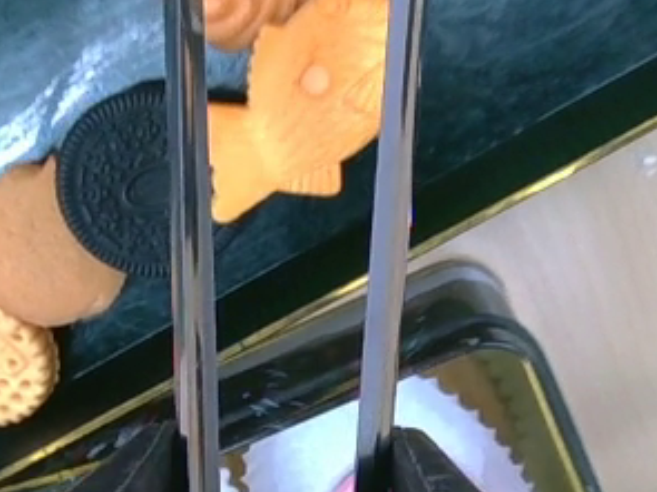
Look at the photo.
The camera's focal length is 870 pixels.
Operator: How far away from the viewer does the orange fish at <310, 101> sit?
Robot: about 20.2 cm
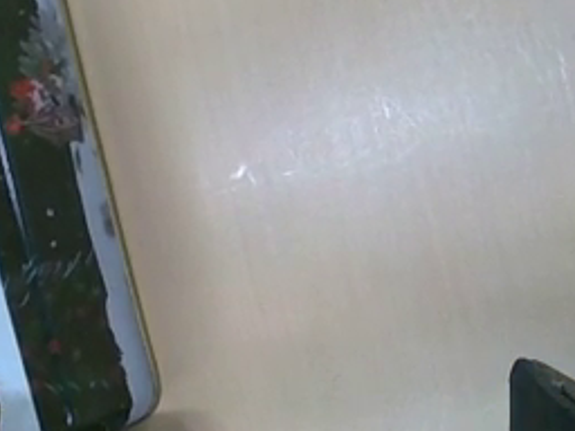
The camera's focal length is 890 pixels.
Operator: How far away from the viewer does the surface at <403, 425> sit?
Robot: about 26.4 cm
